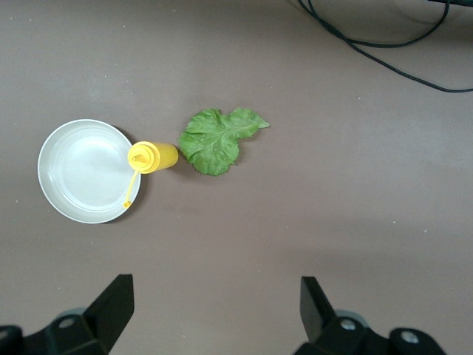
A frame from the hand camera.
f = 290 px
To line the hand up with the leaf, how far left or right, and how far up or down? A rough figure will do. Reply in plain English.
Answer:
That's 34 millimeters to the left and 100 millimeters up.
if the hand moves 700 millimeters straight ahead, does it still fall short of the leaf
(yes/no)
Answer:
no
